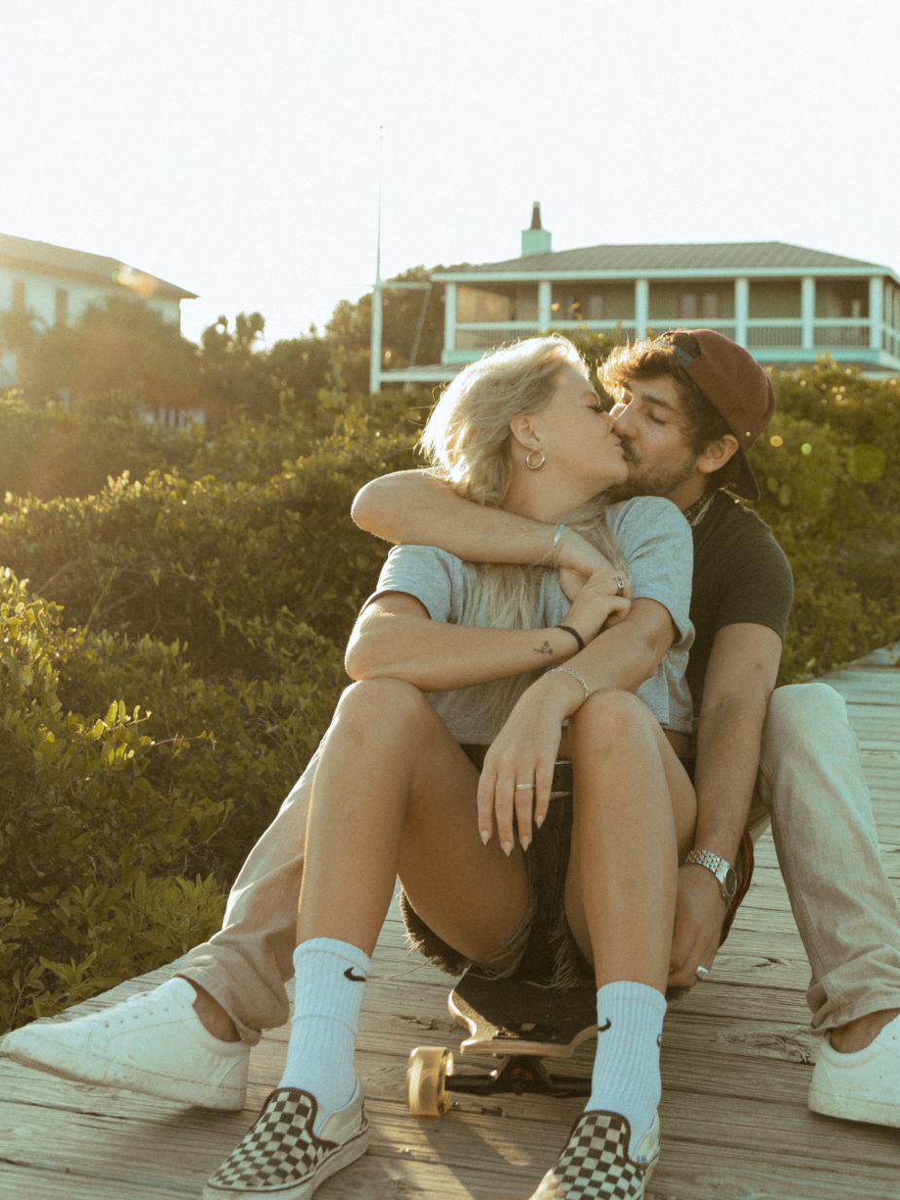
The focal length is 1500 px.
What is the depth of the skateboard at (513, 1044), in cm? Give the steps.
Endpoints: (408, 1078), (588, 1078)
Real size ≈ 29.3 cm
Size in the image = 588 - 408 = 180 px
Depth = focal length × real size / size in the image = 1500 × 29.3 / 180 = 244.2 cm
